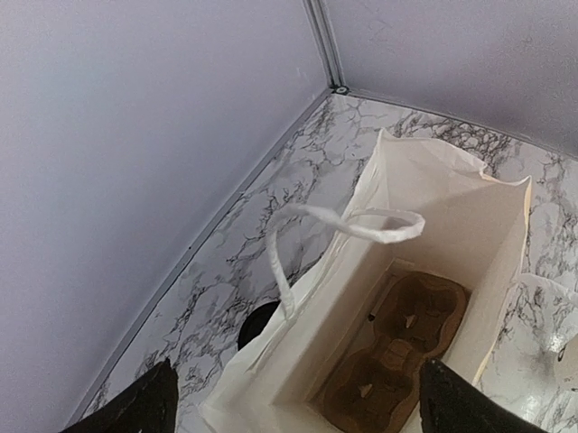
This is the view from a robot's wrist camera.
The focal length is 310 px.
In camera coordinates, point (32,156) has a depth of 0.297 m.
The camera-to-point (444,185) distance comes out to 0.208 m.
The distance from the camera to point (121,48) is 0.338 m.
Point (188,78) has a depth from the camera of 0.443 m.
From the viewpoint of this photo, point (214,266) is 0.521 m away.
